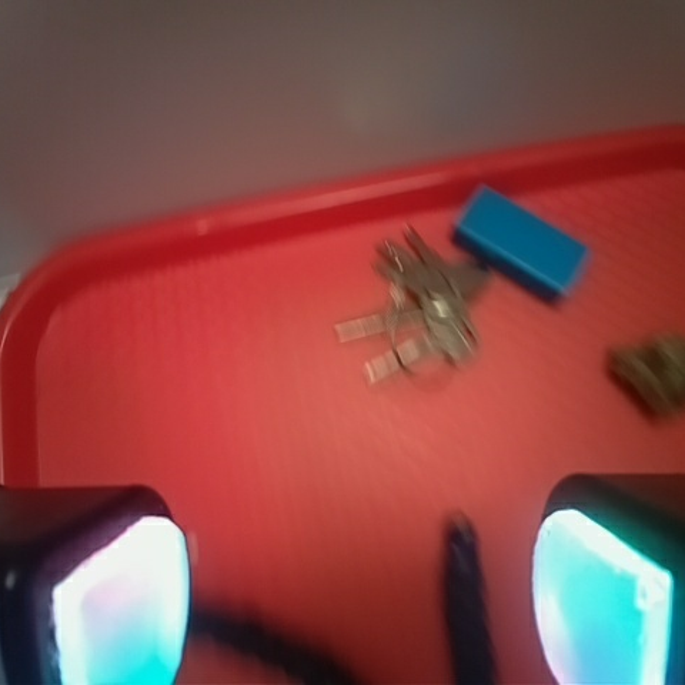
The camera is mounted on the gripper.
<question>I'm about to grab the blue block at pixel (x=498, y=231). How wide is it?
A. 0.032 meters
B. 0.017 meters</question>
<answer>A</answer>
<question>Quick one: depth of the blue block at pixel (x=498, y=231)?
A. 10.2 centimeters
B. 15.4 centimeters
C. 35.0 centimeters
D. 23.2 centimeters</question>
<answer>D</answer>
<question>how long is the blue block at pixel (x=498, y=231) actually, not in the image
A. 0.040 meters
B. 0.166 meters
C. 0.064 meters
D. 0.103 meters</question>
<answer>C</answer>
